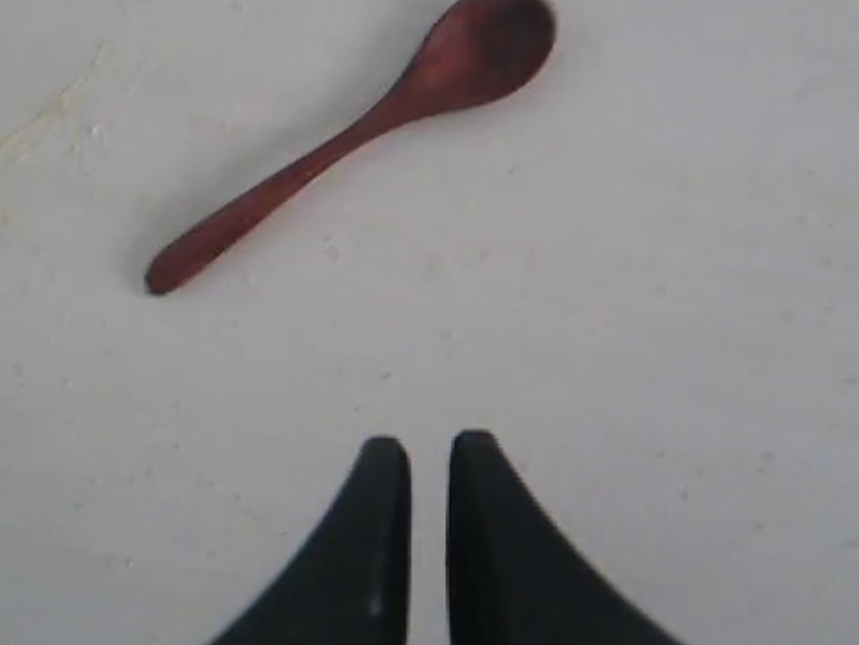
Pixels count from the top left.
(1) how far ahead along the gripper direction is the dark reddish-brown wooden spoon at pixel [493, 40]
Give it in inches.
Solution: That'd be 9.0 in.
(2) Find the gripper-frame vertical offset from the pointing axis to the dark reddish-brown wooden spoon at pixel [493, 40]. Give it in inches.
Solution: Shift 1.4 in up.
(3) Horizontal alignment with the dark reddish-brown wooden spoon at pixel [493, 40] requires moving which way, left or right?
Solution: The answer is right.
